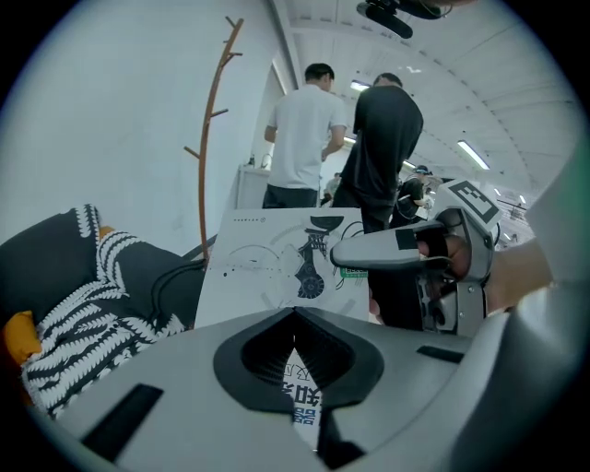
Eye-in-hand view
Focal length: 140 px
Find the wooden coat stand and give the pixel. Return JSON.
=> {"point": [204, 139]}
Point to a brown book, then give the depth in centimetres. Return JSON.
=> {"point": null, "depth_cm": null}
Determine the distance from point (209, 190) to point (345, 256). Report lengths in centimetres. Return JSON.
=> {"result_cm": 135.3}
